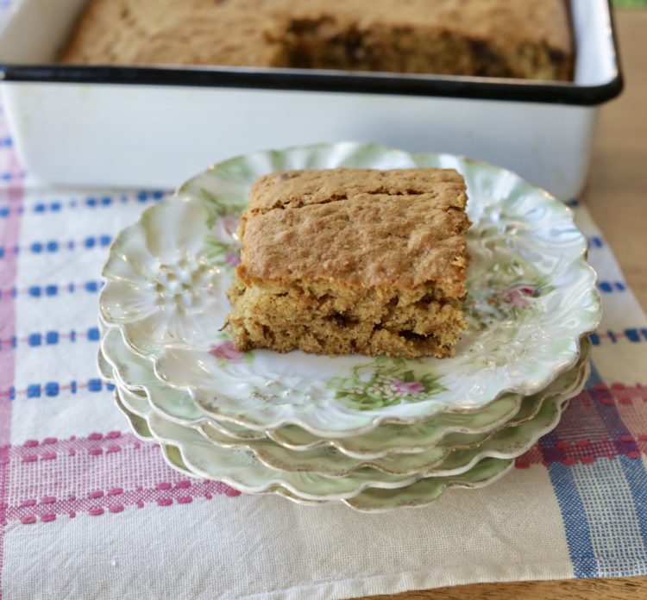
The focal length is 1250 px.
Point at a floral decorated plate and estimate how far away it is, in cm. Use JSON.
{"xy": [352, 389], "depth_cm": 39.0}
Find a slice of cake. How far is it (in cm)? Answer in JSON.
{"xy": [353, 263], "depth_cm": 39.2}
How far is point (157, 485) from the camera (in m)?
0.390
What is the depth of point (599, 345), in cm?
43.8
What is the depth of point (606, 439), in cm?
40.1
